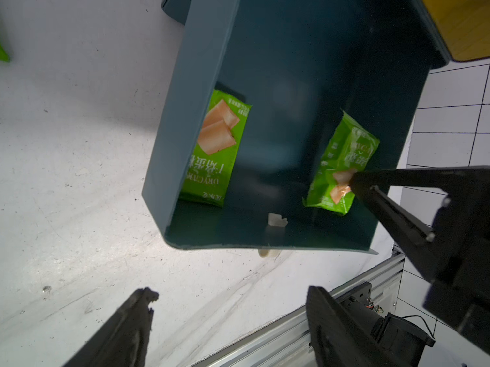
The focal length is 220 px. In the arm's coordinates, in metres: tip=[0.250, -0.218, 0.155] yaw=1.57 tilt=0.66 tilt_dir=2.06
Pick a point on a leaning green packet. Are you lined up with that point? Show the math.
Leaning green packet: at (216, 148)
Spot straight below the gripper: (138, 206)
Gap right in the image ~ 0.031 m
Gap up in the image ~ 0.055 m
Image right, in the arm's axes = (cos(yaw), sin(yaw)) = (cos(1.57), sin(1.57)) = (0.001, 1.000)
Image up, in the arm's axes = (-sin(yaw), cos(yaw)) = (-1.000, 0.001)
Move = gap right * image right + gap up * image up = 0.031 * (0.001, 1.000) + 0.055 * (-1.000, 0.001) = (-0.055, 0.031) m
Goal = tip + move = (0.250, -0.218) + (-0.055, 0.031) = (0.195, -0.187) m
Distance to move = sqrt((-0.055)**2 + 0.031**2) = 0.063 m
Lined up (within 0.02 m)? 0.063 >= 0.02, so no
